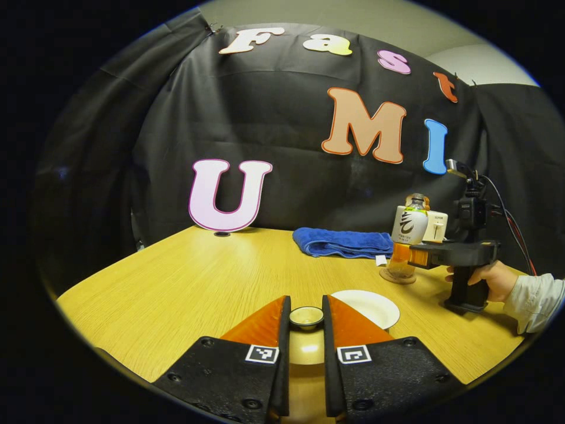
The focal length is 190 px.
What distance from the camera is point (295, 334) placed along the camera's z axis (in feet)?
0.322

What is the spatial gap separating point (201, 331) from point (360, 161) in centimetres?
71.9

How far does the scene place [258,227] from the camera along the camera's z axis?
0.701 metres

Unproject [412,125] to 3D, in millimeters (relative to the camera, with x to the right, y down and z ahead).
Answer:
(550, -438, 595)

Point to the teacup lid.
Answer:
[306, 344]

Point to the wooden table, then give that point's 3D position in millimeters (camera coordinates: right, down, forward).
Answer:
(190, 282), at (-159, 133, 273)

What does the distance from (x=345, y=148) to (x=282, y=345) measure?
0.694 meters

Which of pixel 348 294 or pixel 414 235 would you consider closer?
pixel 348 294

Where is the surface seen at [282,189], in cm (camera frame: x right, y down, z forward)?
(-0.2, -9.2, 66.7)

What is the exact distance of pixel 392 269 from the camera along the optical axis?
0.326 m

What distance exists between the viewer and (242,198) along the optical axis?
66.1 cm

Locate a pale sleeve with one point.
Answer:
(538,294)

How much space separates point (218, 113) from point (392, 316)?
80.0 cm

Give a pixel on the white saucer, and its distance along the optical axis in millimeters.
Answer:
(370, 308), 183 millimeters

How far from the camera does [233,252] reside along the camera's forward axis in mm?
451

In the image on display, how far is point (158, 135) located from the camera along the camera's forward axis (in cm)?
54.8

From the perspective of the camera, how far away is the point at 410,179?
2.128 ft

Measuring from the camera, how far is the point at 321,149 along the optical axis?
0.638 m

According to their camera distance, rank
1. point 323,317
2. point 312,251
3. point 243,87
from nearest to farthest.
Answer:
1. point 323,317
2. point 312,251
3. point 243,87

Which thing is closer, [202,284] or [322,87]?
[202,284]

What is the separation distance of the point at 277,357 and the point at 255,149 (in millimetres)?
667
